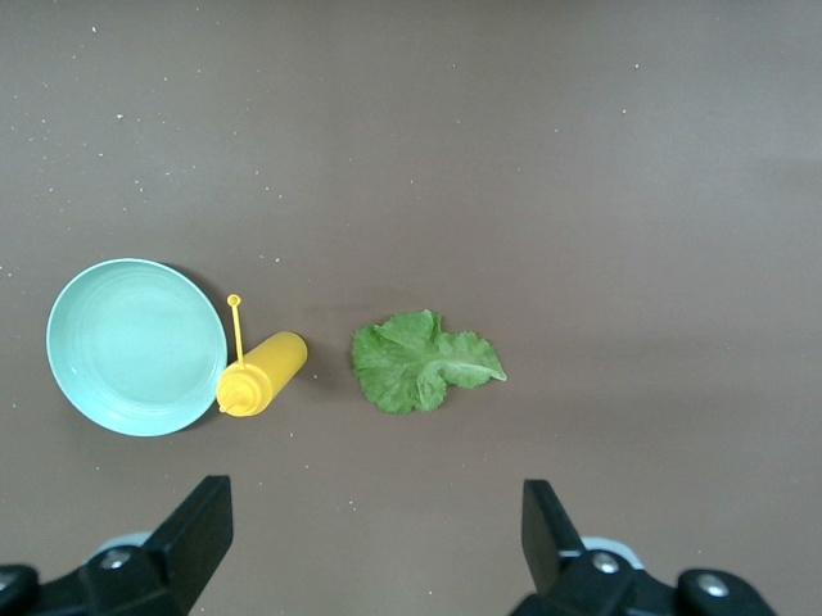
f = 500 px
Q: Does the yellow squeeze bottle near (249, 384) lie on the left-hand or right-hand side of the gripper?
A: left
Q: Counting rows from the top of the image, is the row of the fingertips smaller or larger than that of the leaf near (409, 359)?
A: larger
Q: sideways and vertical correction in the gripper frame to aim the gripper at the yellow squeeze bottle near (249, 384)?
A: left 12.2 cm; down 2.9 cm
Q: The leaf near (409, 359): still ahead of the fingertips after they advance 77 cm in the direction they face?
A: no
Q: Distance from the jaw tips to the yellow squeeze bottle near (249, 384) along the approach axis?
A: about 24.4 cm
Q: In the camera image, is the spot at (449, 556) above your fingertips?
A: no
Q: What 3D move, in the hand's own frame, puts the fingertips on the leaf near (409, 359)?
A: right 0.9 cm; down 4.0 cm; forward 38.3 cm
